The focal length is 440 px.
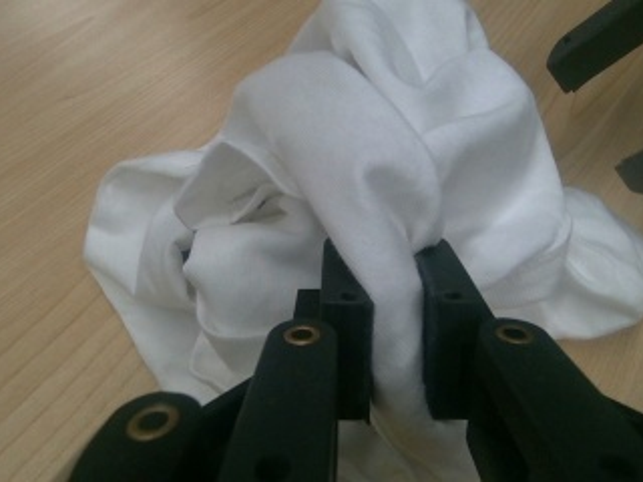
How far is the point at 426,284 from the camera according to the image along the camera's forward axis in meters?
0.081

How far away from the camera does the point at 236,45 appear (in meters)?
0.256

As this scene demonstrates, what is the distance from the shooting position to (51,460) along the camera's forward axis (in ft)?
0.480

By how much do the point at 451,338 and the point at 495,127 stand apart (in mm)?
51

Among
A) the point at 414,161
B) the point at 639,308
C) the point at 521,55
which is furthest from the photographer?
the point at 521,55

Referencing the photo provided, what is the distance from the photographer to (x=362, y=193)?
3.28 inches

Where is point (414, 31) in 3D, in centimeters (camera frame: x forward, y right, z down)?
(11.7, 2.5, -5.7)

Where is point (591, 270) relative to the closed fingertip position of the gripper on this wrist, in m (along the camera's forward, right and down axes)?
(0.014, 0.067, 0.001)

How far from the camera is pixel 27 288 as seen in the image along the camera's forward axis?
0.591 ft

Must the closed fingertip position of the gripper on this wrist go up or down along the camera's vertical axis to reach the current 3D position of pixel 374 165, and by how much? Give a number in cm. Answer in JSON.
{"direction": "up", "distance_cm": 2.2}

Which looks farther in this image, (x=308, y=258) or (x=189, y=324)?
(x=189, y=324)

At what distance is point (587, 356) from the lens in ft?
0.501

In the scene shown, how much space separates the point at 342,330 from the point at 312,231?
0.030 m

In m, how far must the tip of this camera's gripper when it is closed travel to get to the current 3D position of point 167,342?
0.091

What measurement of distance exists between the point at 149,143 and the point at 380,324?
17.9 cm

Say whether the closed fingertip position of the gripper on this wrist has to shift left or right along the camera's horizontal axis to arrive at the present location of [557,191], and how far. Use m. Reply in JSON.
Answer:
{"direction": "right", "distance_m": 0.045}

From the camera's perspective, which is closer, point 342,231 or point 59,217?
point 342,231

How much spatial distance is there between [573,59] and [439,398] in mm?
160

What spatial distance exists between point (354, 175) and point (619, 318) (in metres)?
0.112

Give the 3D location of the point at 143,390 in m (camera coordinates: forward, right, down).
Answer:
(0.154, -0.062, 0.052)

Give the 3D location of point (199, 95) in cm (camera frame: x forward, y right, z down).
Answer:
(23.5, -6.5, -7.8)

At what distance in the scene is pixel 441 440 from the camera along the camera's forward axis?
8.2 cm

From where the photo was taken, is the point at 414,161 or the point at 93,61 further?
the point at 93,61

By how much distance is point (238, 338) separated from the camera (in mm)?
105

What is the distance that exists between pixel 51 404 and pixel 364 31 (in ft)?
0.522

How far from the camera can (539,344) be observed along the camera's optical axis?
67 millimetres

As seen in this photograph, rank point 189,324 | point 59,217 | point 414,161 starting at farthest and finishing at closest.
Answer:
point 59,217
point 189,324
point 414,161
